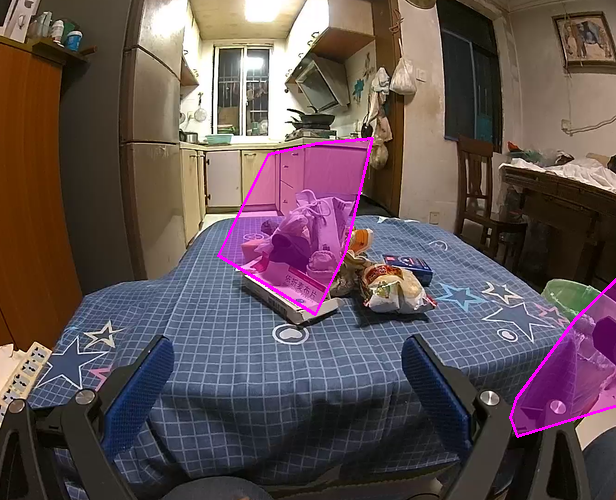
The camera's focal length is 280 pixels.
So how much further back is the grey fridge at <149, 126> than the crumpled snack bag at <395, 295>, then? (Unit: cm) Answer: 56.8
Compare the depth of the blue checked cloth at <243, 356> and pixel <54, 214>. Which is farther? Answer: pixel <54, 214>
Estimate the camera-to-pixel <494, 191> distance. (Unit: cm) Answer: 184.1
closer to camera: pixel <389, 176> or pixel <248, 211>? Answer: pixel <389, 176>
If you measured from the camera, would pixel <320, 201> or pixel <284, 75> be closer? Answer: pixel <320, 201>
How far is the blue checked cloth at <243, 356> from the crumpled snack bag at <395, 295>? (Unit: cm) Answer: 17.3
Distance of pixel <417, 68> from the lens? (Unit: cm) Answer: 148.9
